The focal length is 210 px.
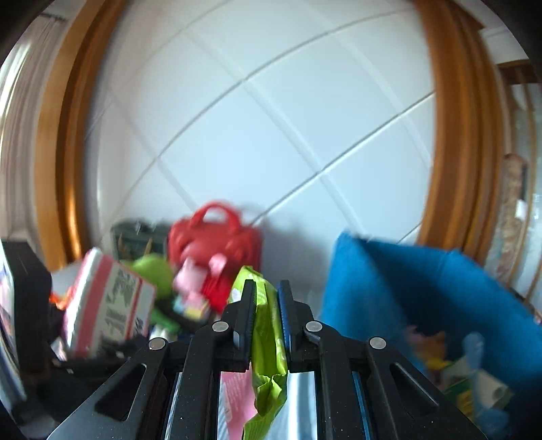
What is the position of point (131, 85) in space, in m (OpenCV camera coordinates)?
(-0.562, -0.606, 0.570)

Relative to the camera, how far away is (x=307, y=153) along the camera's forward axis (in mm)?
647

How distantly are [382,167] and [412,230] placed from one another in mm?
291

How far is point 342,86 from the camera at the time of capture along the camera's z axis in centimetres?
56.4

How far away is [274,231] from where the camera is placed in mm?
730

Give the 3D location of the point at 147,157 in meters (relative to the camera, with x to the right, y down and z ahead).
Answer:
(-0.455, -0.281, 0.665)

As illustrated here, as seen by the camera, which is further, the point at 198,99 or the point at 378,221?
the point at 378,221

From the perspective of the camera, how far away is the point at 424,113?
1.817ft

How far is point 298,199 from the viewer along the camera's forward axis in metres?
0.694

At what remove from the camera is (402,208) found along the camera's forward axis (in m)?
0.679

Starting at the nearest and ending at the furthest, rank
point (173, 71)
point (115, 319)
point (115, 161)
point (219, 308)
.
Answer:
point (115, 319)
point (219, 308)
point (173, 71)
point (115, 161)

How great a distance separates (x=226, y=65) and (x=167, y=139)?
348 mm

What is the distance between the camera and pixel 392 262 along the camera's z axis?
1.605 ft

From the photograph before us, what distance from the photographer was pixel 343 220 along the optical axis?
0.708 meters

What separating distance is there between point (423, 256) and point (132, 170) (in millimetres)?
1051

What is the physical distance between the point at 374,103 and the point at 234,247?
69.4cm

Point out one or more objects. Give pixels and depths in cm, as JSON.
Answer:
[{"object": "red bag", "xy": [216, 237], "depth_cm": 58.5}, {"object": "blue bin", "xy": [423, 298], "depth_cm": 48.8}]

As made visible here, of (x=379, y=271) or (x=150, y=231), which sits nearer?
(x=379, y=271)
